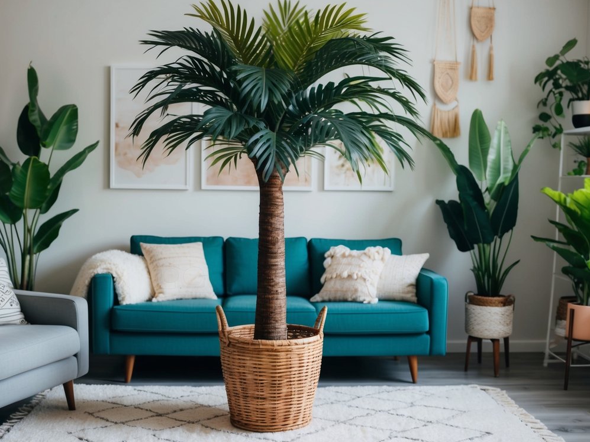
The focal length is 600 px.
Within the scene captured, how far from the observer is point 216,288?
4.02 meters

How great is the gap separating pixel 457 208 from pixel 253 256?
4.69 feet

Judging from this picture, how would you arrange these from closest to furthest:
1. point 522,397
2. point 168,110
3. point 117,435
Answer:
point 117,435 < point 522,397 < point 168,110

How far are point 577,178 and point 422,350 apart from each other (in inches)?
69.6

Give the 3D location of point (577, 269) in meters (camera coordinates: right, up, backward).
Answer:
(1.66, -0.28, -3.59)

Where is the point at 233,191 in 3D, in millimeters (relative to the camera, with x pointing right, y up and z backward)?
(-446, 212, -4313)

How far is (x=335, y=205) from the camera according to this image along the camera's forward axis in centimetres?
439

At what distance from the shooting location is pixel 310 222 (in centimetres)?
438

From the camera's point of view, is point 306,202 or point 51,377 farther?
point 306,202

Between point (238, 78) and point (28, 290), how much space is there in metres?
2.42

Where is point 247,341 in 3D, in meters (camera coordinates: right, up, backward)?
(-0.21, -0.54, -2.67)

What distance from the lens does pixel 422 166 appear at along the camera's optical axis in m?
4.42

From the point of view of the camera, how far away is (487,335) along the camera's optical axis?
3.92m

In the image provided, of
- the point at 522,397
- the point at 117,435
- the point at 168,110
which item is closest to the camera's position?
the point at 117,435

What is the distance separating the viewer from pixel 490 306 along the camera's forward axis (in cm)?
393

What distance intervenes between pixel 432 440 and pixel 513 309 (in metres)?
1.60

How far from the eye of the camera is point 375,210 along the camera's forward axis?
4418 millimetres

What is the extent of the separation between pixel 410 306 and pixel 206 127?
1696mm

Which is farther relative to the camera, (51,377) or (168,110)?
(168,110)

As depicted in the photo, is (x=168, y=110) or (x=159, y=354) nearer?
(x=159, y=354)

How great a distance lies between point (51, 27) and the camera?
4.16 metres

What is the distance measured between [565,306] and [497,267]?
0.61 meters

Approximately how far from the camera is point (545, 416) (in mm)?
3146
